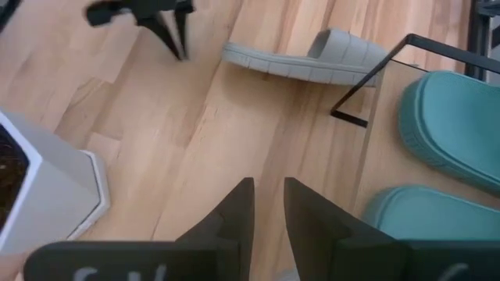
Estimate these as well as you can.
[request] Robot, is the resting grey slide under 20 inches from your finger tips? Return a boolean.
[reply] True
